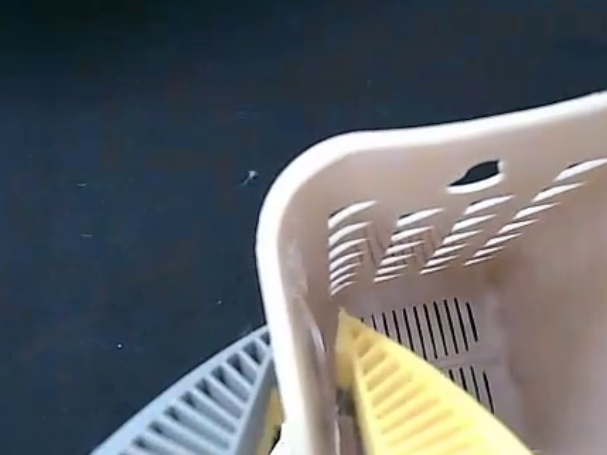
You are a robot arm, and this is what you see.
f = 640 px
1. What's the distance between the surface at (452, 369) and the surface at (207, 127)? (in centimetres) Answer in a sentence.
The distance from the surface at (452, 369) to the surface at (207, 127) is 13.3 centimetres.
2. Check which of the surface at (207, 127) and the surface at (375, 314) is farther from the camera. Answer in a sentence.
Of the surface at (207, 127) and the surface at (375, 314), the more distant from the viewpoint is the surface at (207, 127).
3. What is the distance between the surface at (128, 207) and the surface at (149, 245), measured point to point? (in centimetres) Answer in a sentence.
A string stretched from the surface at (128, 207) to the surface at (149, 245) would measure 1.8 centimetres.
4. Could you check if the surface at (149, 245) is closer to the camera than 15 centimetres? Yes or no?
No
